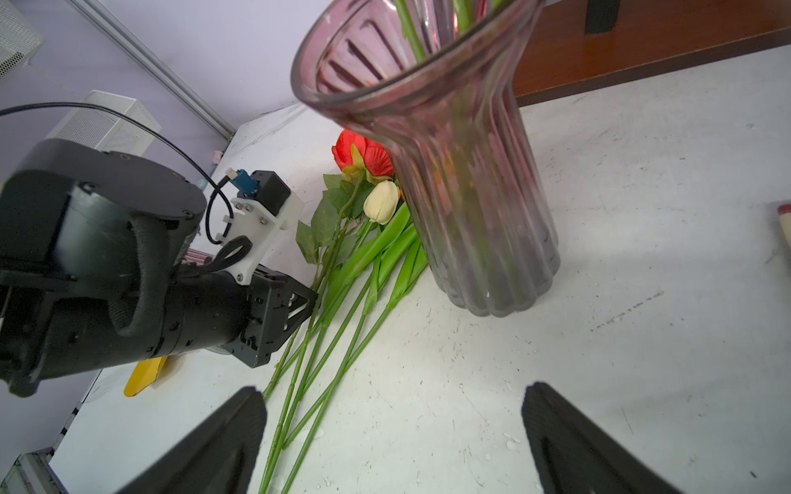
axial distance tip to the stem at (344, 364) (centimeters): 13.5
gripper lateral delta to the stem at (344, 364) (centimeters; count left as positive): 4.8
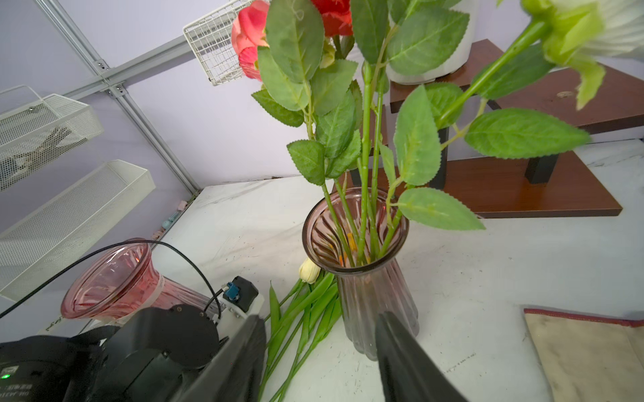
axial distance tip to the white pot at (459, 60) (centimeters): 27.7
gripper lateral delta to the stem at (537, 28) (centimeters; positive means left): -10.4
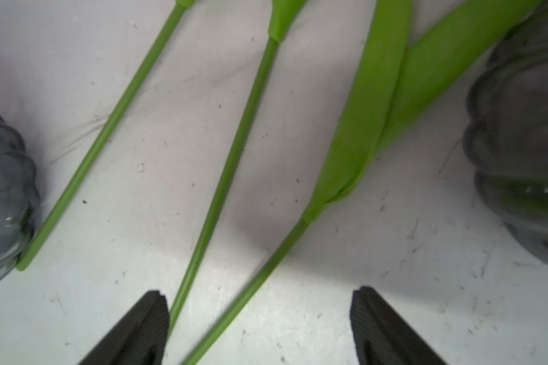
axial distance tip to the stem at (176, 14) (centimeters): 8.1
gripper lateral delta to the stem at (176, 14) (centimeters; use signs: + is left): 4.0
